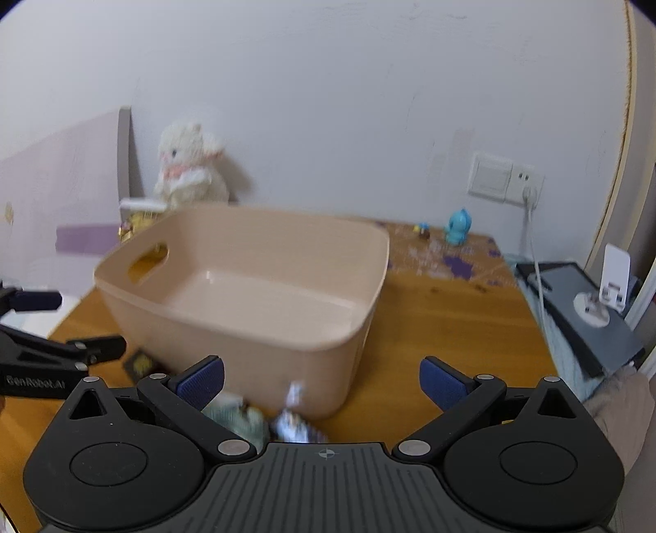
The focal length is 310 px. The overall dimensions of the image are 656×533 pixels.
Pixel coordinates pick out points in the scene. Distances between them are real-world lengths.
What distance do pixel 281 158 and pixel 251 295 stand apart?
0.326 meters

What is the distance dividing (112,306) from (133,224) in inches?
11.90

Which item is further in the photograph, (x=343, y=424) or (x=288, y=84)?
(x=288, y=84)

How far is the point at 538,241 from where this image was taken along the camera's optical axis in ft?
1.923

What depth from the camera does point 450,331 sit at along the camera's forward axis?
36.7cm

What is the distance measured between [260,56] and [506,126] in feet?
1.633

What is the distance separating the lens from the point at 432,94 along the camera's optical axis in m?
0.460

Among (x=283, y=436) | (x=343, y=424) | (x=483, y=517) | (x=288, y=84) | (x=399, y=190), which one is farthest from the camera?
(x=399, y=190)

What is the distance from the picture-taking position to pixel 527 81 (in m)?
0.393

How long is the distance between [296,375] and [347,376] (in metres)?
0.048

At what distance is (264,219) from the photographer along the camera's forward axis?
37.6 centimetres

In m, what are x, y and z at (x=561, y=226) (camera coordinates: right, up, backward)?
(0.547, 0.145, -0.549)

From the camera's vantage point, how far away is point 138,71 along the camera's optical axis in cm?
47.2

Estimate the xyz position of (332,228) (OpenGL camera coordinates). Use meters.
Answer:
(0.006, 0.070, -0.355)

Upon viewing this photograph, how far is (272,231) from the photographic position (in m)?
0.382

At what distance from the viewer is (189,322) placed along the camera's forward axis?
0.673 feet

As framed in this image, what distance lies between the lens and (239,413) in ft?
0.734

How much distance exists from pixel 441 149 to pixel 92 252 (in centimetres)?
90.2

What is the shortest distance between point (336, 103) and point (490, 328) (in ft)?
1.540

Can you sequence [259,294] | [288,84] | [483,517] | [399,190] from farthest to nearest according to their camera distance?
[399,190]
[288,84]
[259,294]
[483,517]

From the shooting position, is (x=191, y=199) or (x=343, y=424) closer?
(x=343, y=424)

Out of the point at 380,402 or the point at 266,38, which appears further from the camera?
the point at 266,38

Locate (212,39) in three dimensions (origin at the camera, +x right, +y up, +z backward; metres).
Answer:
(-0.231, 0.504, -0.434)
